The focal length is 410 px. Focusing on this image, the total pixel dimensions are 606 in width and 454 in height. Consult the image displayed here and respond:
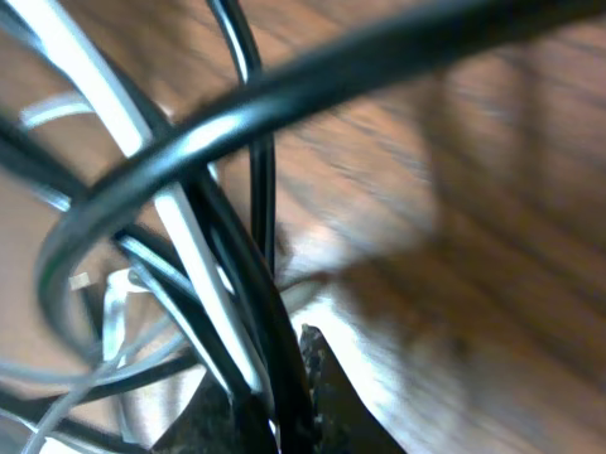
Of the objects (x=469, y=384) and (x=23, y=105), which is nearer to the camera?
(x=469, y=384)

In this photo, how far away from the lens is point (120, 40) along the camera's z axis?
145mm

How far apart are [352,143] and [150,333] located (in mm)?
95

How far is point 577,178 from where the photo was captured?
0.330 feet

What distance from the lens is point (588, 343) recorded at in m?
0.101

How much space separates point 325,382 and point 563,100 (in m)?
0.086

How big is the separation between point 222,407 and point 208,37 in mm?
116

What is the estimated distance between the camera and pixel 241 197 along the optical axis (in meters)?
0.129

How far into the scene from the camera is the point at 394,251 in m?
0.115

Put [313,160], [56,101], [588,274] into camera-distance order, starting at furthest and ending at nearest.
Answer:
[56,101]
[313,160]
[588,274]

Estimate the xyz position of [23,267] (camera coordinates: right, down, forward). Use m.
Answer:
(-0.118, 0.017, 0.163)

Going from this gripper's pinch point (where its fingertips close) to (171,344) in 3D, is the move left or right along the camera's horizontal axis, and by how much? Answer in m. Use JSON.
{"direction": "left", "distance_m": 0.037}

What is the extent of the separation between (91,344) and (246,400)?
0.361 feet

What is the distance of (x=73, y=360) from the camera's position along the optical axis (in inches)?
6.11

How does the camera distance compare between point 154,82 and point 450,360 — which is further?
point 154,82

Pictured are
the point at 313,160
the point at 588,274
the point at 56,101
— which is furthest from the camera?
the point at 56,101

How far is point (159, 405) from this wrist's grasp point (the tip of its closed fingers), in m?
0.069

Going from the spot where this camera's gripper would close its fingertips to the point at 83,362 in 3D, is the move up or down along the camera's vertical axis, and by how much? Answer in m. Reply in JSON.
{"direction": "down", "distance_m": 0.019}

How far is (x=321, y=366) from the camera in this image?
76 mm

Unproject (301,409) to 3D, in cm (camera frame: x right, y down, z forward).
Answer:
(0.0, 3.1, 7.0)

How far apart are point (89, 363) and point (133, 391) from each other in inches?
0.90

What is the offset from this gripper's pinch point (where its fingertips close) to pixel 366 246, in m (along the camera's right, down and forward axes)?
(0.026, -0.029, 0.023)

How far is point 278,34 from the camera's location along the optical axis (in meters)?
0.124

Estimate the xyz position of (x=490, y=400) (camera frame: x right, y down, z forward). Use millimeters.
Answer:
(47, 44, 108)

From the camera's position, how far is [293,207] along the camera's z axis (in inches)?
4.89

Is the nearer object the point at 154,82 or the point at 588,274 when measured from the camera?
the point at 588,274

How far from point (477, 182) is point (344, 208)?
3.5cm
